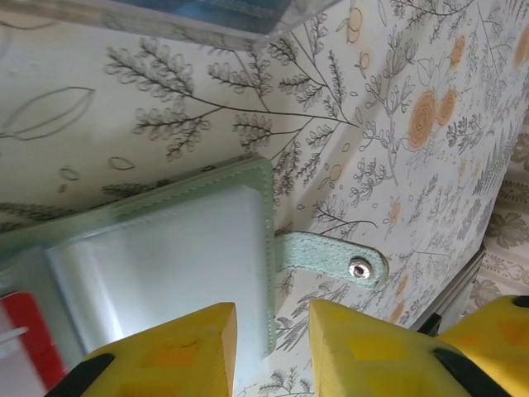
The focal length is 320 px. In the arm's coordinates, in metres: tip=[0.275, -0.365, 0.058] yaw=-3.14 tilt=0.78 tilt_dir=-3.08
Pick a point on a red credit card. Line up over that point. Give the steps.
Red credit card: pixel (25, 342)
Spot straight below the gripper: (207, 269)
Gap right in the picture ≈ -0.054 m
Gap up in the picture ≈ 0.008 m (measured in the arm's xy plane; from this camera angle, the point appears below the landing spot)
Picture right, in the arm's axes = (cos(yaw), sin(yaw)) = (cos(-3.14), sin(-3.14)) = (-1.000, -0.002)
Picture up, in the arm's axes = (-sin(yaw), cos(yaw)) = (0.002, -1.000)
Move = gap right * picture right + gap up * picture up = -0.054 * (-1.000, -0.002) + 0.008 * (0.002, -1.000) = (0.054, -0.008) m
New position = tip + move = (0.275, -0.365) + (0.054, -0.008) = (0.329, -0.373) m
Length of the move = sqrt(0.054^2 + (-0.008)^2) = 0.055 m
Lined up before the move (within 0.02 m)? 0.055 >= 0.02, so no
